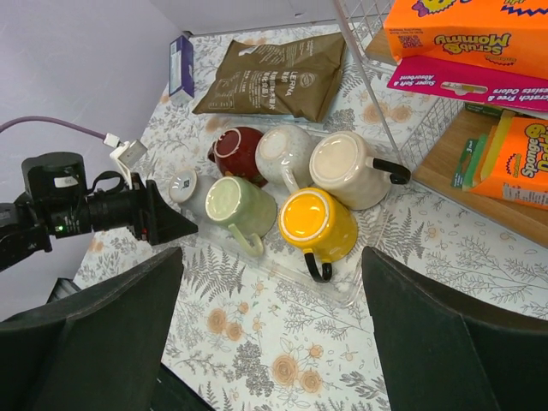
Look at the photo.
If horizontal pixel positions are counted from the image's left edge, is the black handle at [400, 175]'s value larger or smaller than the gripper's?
larger
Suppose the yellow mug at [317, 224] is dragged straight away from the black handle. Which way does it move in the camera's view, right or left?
left
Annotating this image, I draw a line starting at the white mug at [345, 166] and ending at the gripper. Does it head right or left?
left
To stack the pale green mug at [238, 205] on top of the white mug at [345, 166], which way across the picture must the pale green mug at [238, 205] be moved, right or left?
right
